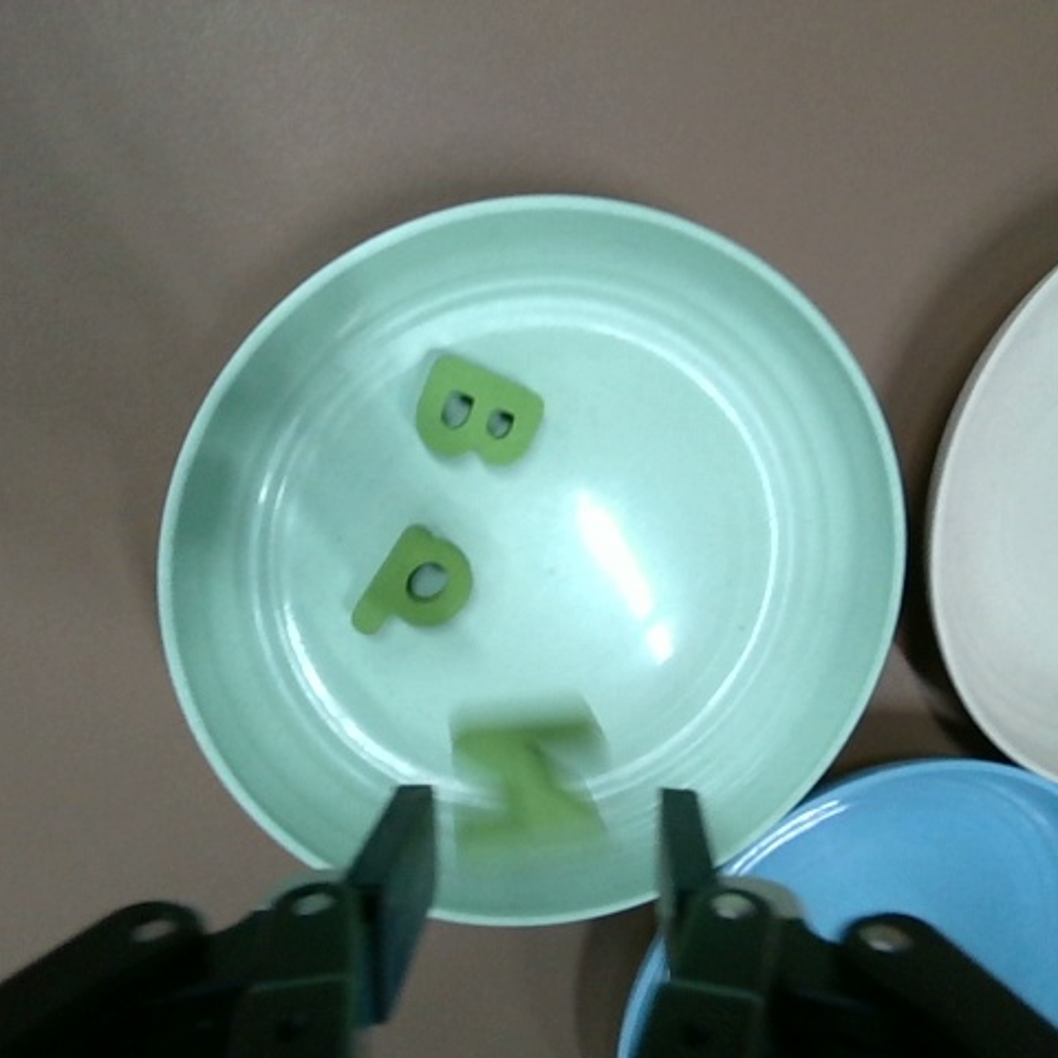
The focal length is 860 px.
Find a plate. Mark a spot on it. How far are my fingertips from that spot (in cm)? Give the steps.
Where the fingertips would meet: pixel (546, 861), depth ≈ 16.4 cm
Plate: pixel (653, 534), depth ≈ 25.2 cm
Forward = object depth − fingertip depth = 25.2 − 16.4 = 8.8 cm
Right of the fingertips ≈ 2.6 cm
Down from the fingertips ≈ -6.3 cm
Total distance = √(forward² + right² + down²) = √(8.8² + 2.6² + (-6.3)²) = 11.1 cm
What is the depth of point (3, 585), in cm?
21.9
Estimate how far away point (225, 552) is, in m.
0.21
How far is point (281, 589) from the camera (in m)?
0.23
